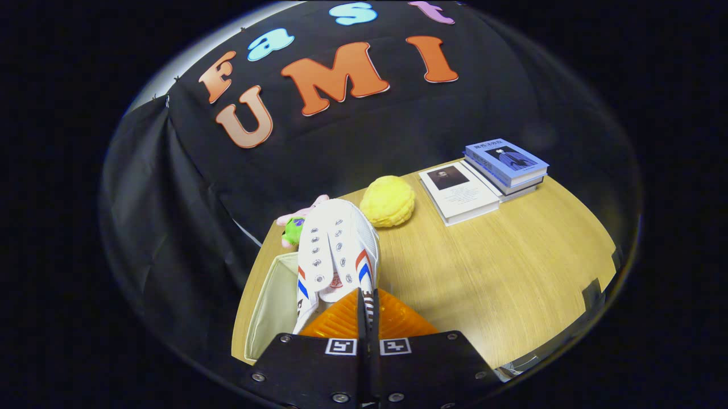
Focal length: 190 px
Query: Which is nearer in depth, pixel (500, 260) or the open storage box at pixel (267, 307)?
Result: open storage box at pixel (267, 307)
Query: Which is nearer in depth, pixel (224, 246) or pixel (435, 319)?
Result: pixel (435, 319)
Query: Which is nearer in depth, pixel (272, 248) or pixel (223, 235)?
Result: pixel (272, 248)
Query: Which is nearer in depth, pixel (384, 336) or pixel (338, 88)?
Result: pixel (384, 336)
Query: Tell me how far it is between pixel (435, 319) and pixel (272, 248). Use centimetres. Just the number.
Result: 63.5
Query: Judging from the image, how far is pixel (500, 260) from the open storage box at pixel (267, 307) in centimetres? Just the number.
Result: 46.2
